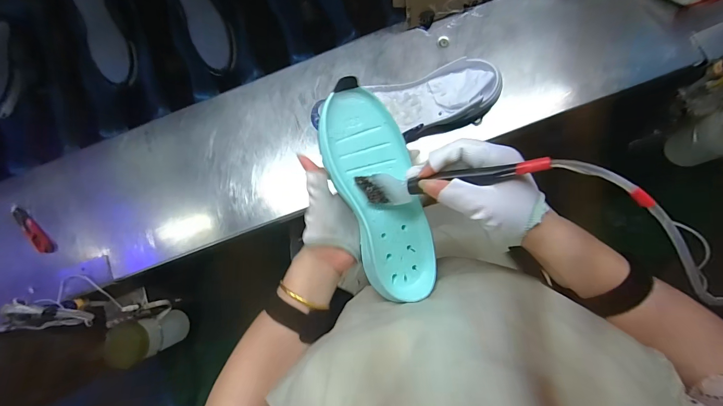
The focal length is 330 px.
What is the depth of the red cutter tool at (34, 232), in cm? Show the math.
Opposite edges: (12, 206), (53, 252)
True size across the view ≈ 10.4 cm
Apparent size = sqrt((53 - 12)^2 + (252 - 206)^2) = 62 px
Depth = focal length * true size / apparent size = 330 * 10.4 / 62 = 55.4 cm
